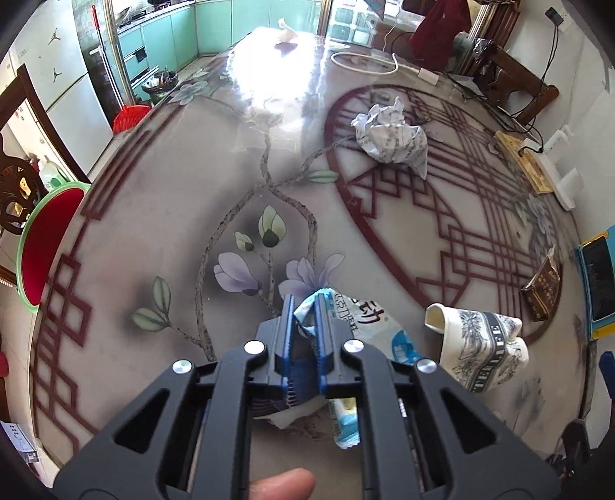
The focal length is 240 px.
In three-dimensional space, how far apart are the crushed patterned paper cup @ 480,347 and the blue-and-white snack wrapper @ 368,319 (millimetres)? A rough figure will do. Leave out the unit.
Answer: 78
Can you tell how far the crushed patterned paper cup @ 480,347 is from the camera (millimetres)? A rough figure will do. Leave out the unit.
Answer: 106
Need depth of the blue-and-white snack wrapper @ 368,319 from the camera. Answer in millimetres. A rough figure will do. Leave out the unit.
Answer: 126
